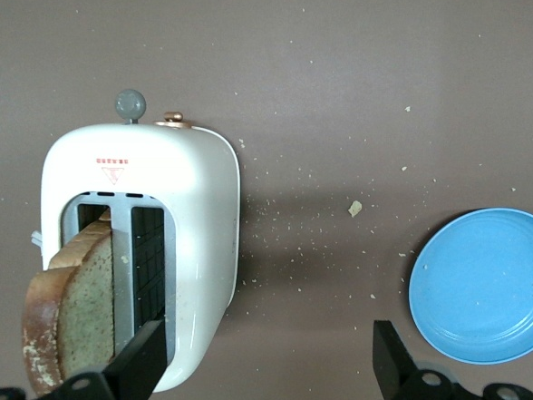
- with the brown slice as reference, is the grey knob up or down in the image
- Up.
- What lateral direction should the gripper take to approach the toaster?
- Left.
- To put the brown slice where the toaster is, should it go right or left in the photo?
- Right.
